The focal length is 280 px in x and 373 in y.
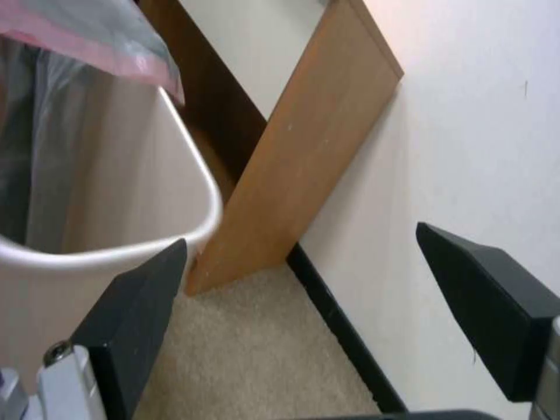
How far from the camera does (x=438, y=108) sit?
0.563 m

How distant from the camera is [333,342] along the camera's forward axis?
2.281ft

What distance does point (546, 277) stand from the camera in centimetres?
47.8

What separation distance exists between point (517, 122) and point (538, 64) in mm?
74

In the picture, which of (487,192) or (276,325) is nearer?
(487,192)

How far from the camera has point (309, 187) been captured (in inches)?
23.49

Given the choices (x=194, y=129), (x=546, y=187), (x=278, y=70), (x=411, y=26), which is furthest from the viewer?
(x=194, y=129)

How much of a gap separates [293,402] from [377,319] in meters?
0.244

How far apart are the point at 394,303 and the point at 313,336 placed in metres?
0.192

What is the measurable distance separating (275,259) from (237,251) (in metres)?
0.179

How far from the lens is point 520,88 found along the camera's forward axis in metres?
0.490

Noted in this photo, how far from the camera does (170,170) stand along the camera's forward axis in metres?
0.276

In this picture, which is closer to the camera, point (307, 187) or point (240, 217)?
point (240, 217)

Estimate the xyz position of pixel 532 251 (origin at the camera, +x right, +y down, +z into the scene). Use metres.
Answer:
(0.441, 0.054, 0.487)

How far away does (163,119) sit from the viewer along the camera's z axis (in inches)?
10.92

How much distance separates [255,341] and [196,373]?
0.135 m

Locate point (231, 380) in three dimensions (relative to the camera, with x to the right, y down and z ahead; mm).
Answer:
(-85, 223, 494)

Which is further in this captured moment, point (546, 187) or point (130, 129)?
point (546, 187)

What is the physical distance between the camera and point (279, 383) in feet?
1.779

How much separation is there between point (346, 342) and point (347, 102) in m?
0.433

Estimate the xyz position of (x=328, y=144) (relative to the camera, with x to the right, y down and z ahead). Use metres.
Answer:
(0.092, -0.094, 0.536)

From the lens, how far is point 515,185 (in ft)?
1.631

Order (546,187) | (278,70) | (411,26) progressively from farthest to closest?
1. (411,26)
2. (546,187)
3. (278,70)
